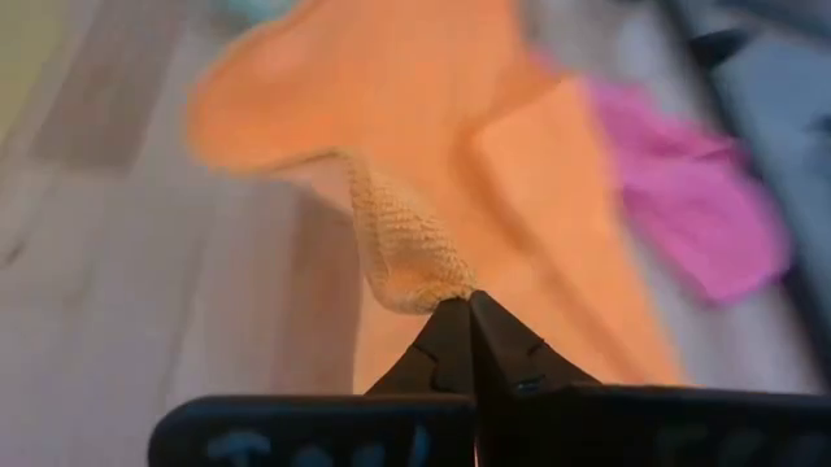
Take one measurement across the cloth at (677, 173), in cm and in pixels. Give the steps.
True size ≈ 21.6 cm
Edge pixels: (625, 86), (749, 290)
Apparent size = √((749 - 625)² + (290 - 86)²) = 239 px
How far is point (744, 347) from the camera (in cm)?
31.9
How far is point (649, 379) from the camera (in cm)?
27.6
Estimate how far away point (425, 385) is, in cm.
6.1
